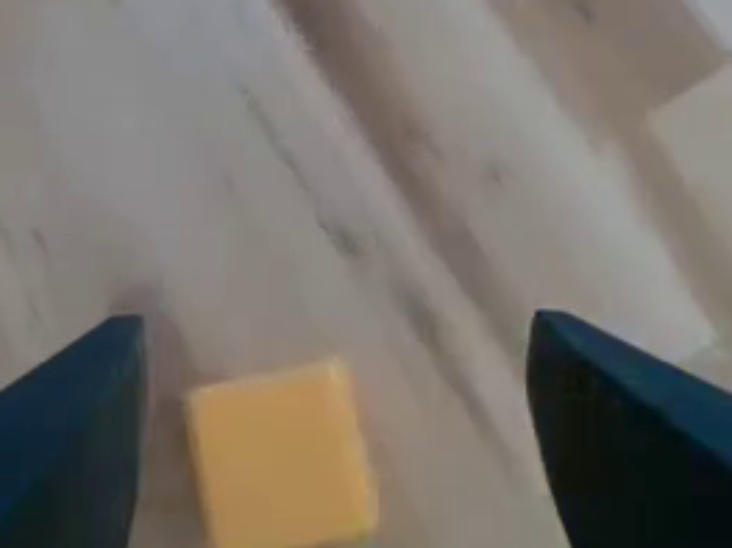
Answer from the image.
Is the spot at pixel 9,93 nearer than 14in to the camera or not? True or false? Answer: true
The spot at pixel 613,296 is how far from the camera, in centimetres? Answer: about 20.9cm
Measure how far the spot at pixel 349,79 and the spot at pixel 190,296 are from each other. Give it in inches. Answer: about 2.4in
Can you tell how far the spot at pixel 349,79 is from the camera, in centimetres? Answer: about 20.6cm
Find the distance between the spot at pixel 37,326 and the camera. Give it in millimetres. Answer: about 186mm
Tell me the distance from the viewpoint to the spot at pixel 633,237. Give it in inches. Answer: about 8.3in
